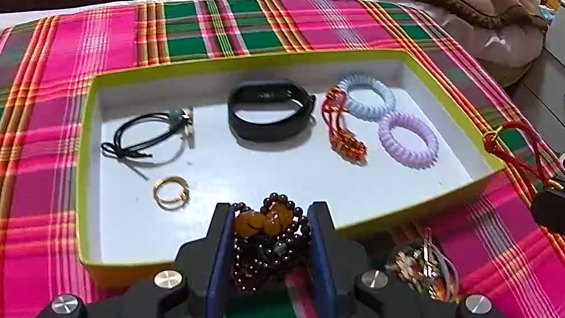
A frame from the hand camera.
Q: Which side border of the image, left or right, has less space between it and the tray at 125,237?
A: left
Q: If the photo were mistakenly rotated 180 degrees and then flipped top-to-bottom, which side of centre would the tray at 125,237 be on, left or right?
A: right
